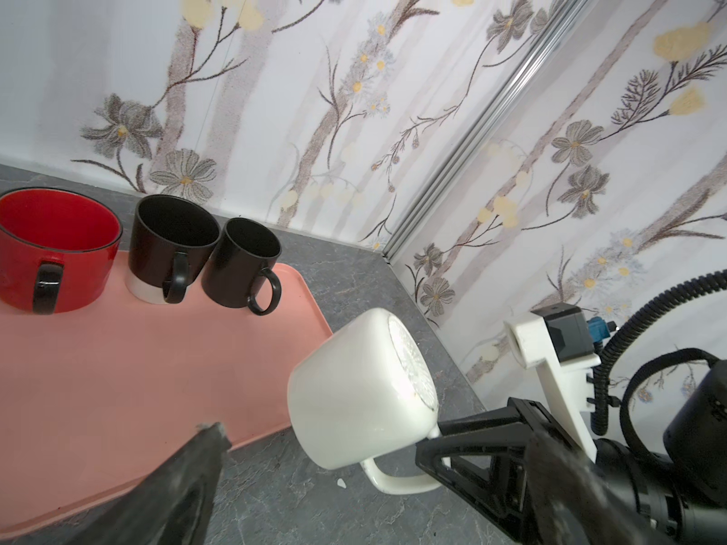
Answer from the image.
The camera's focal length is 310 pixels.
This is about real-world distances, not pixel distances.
spatial distance the spot at [433, 467] to the spot at [199, 259]	12 inches
larger camera distance the spot at [385, 252] or the spot at [23, 458]	the spot at [385, 252]
sensor-to-spot at [433, 467] distance	8 inches
Euclidean the spot at [385, 252]–the spot at [23, 458]	33 inches
the spot at [705, 467] distance from the spot at [446, 268]	28 inches
